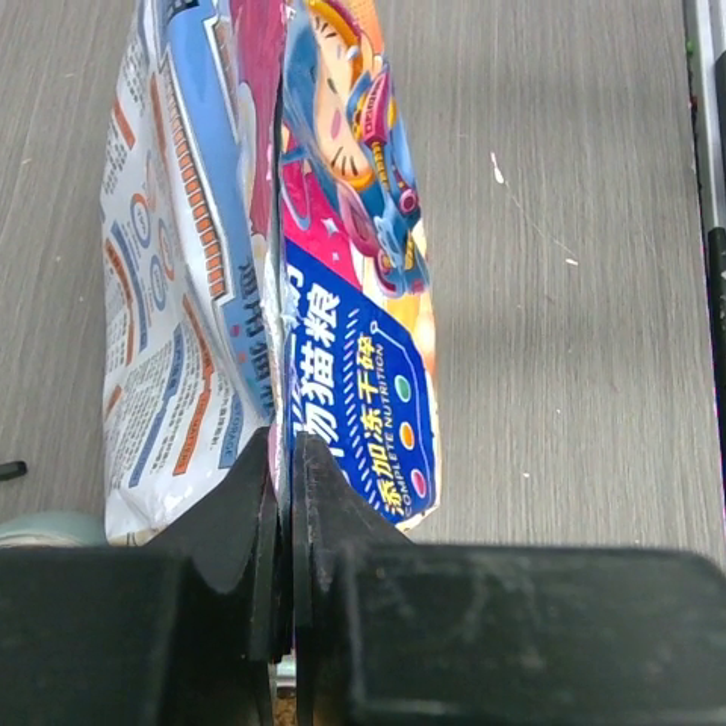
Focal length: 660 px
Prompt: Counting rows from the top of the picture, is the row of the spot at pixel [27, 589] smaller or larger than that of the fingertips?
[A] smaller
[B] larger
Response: B

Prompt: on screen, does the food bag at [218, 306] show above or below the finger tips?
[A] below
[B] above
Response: B

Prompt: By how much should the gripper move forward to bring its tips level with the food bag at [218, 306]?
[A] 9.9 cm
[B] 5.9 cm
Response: B

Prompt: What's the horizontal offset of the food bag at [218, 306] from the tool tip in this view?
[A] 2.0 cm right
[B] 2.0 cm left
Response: B

